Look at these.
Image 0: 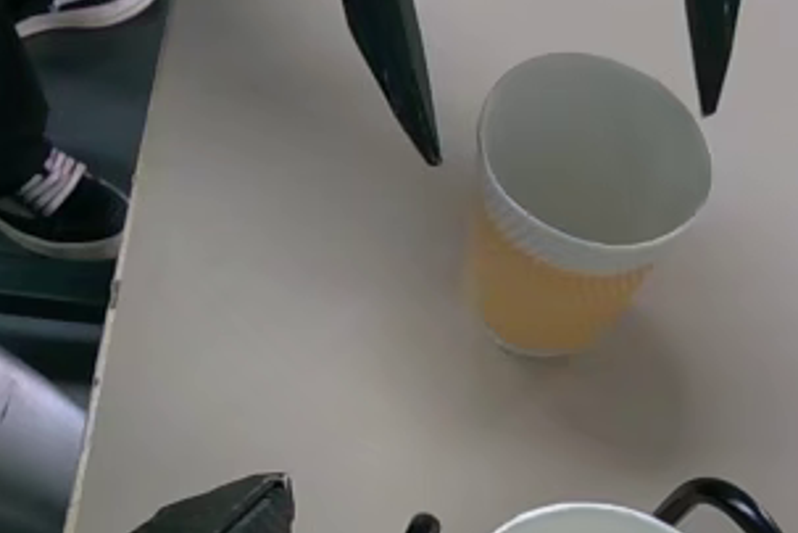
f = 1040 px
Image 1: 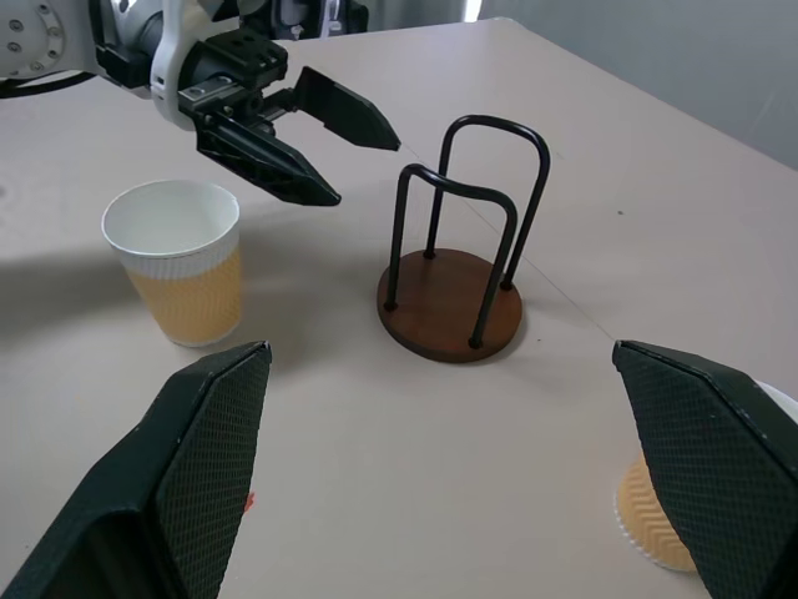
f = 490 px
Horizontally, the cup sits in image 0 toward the right.
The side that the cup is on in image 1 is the left.
